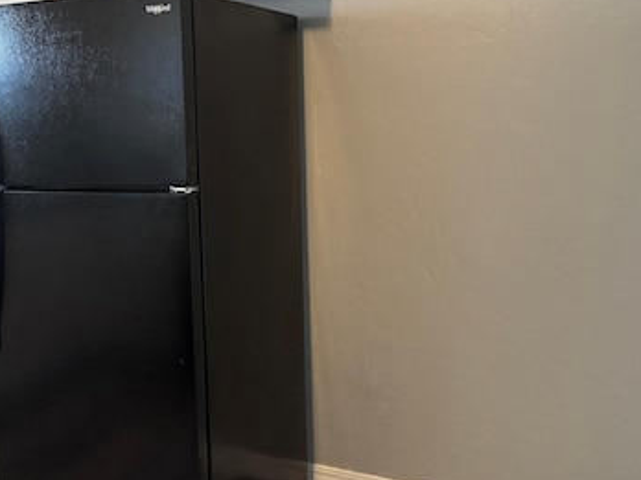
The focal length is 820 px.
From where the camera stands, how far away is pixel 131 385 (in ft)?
7.05

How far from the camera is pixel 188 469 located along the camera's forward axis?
2.13m

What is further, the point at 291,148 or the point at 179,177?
the point at 291,148

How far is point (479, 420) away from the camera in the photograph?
260 centimetres

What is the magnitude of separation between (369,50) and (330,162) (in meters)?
0.38

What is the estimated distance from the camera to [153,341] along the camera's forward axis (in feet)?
6.90

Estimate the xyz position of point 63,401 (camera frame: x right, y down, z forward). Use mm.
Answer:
(-719, 454, 2239)

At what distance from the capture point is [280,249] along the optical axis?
99.8 inches

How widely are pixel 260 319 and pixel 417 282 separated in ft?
1.71

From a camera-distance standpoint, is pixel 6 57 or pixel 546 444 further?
pixel 546 444

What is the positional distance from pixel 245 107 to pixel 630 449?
56.8 inches

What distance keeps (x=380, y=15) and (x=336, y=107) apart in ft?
1.03

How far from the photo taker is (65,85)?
207cm

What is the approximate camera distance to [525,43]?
2.36 m

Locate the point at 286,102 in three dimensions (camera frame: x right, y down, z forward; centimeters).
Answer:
(-11, -43, 253)

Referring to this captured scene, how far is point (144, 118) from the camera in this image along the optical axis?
2004 millimetres

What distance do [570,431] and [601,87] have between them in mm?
989

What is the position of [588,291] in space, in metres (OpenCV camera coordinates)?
(0.75, 0.14, 2.40)

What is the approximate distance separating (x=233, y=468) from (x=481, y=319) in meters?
0.87

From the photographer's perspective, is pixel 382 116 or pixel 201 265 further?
pixel 382 116

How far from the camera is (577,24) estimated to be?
7.55 ft
